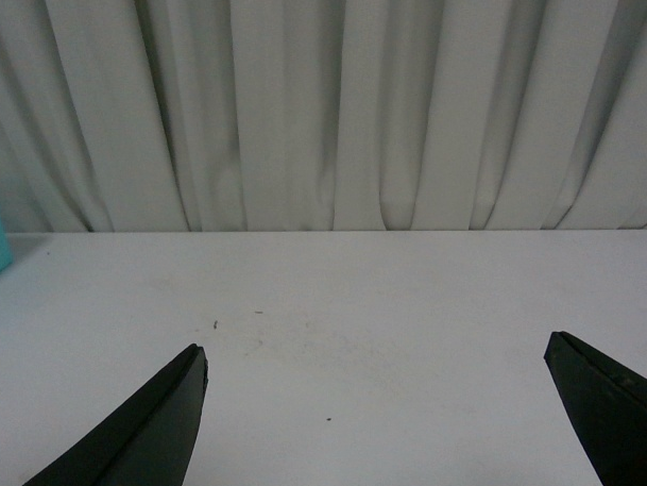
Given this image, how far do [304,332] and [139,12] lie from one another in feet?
1.433

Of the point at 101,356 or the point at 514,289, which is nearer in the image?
the point at 101,356

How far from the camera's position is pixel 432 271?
615 millimetres

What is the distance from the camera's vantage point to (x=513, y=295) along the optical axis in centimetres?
56.5

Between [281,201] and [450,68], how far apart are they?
0.286 meters

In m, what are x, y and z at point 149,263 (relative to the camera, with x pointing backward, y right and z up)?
(-0.631, -0.260, -0.030)

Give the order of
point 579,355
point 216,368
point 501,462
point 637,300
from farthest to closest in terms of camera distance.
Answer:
point 637,300
point 216,368
point 501,462
point 579,355

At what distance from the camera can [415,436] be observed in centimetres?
37.4

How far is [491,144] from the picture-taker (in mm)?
596

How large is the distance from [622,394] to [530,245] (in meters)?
0.658

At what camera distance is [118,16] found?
0.486m

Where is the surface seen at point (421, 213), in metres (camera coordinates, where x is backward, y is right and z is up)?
(-0.632, 0.146, 0.044)

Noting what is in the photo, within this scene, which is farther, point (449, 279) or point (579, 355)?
point (449, 279)

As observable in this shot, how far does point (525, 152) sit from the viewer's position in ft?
1.914

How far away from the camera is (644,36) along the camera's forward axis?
508 mm

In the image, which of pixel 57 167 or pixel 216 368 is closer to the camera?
pixel 216 368

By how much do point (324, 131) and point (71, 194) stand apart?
393 mm

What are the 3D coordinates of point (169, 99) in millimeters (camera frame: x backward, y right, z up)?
(-569, -207, 192)

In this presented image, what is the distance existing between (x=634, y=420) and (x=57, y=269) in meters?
0.702

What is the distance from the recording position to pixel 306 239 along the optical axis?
68.7 centimetres

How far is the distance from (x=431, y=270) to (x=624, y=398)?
1.812 feet

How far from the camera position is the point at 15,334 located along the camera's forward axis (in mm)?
490

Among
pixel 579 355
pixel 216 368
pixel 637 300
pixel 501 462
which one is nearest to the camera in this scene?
pixel 579 355
